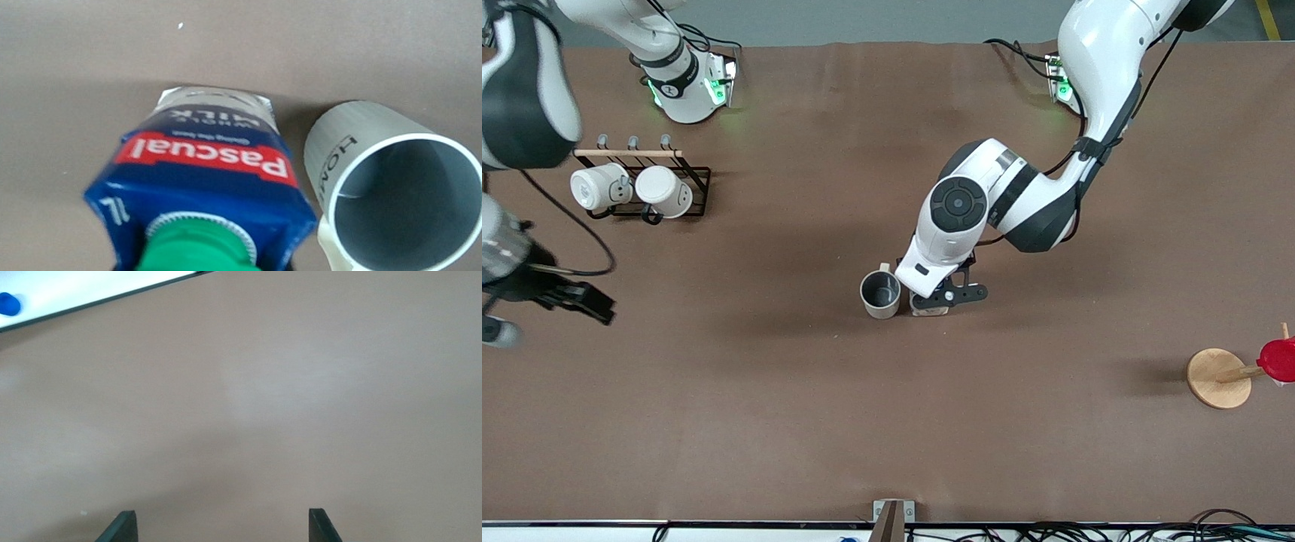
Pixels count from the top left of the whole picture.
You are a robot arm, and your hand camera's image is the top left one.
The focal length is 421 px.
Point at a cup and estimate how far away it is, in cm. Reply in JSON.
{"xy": [391, 191], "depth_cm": 28.9}
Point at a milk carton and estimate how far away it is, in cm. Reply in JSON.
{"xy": [204, 191], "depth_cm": 11.8}
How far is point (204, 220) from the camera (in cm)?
11.7
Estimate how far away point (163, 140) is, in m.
0.142
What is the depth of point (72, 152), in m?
0.304
